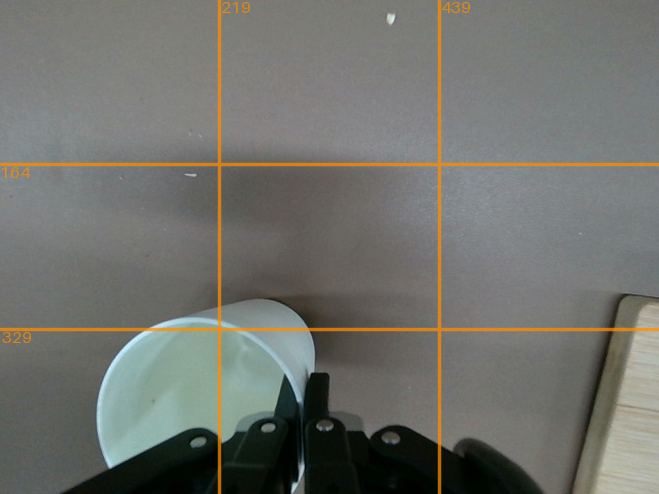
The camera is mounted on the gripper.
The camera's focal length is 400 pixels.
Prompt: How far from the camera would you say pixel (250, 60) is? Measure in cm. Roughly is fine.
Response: 20 cm

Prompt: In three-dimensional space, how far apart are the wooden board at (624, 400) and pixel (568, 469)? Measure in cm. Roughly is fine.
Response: 5 cm

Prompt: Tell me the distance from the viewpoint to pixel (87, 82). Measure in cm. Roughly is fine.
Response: 21 cm

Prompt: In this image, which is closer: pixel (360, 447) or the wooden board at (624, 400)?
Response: Pixel (360, 447)

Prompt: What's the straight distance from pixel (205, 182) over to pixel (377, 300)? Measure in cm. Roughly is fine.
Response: 11 cm

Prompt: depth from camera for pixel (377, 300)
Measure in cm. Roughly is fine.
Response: 21 cm

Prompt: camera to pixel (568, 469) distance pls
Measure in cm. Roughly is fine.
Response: 21 cm

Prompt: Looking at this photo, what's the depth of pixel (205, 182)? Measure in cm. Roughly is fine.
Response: 21 cm

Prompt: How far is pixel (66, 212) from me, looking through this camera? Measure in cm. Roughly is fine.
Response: 22 cm

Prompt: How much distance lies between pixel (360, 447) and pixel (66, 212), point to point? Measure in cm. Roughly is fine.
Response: 20 cm

